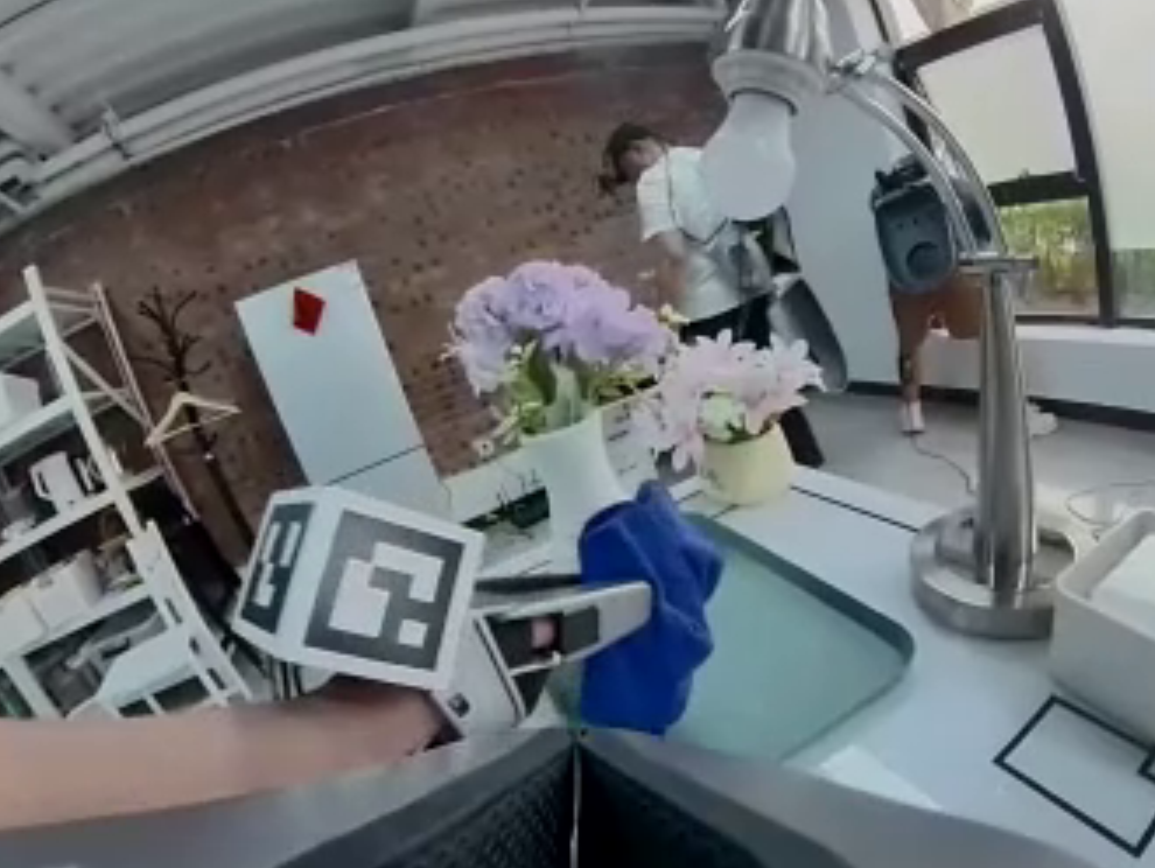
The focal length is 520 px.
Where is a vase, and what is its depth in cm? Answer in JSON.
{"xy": [754, 470], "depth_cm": 59.6}
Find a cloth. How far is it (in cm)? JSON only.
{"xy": [638, 687], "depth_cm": 30.2}
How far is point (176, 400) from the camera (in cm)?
194.0
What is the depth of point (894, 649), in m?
0.338
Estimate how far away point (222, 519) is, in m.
2.437
